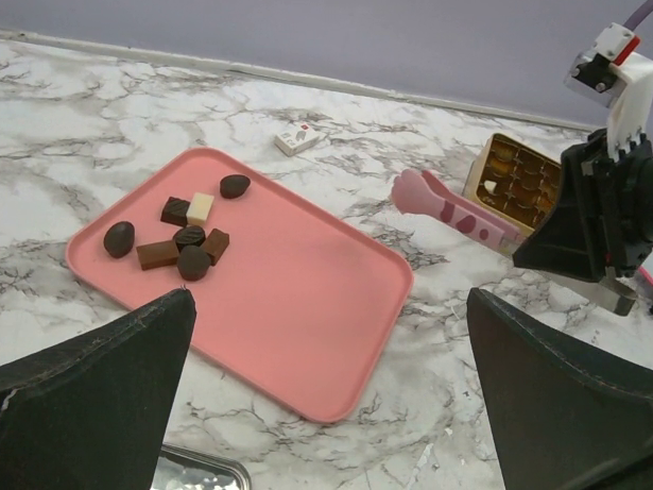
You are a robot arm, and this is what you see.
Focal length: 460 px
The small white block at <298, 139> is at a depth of 0.612 m.
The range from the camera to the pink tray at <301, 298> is 0.475 m.
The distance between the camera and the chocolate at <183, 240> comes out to 0.456 m.
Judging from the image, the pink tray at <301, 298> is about 0.312 m long.
